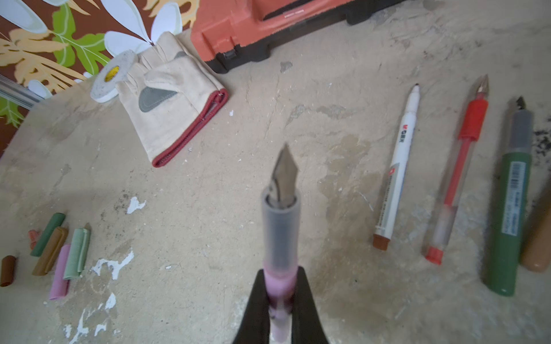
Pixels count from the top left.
How big is the red gel pen along its longest side (centimetres)?
13.9
Give me the depth of the white marker. Report lengths in centimetres.
14.2
What's the distance from my viewpoint to the red gel pen (centimetres)?
13.0
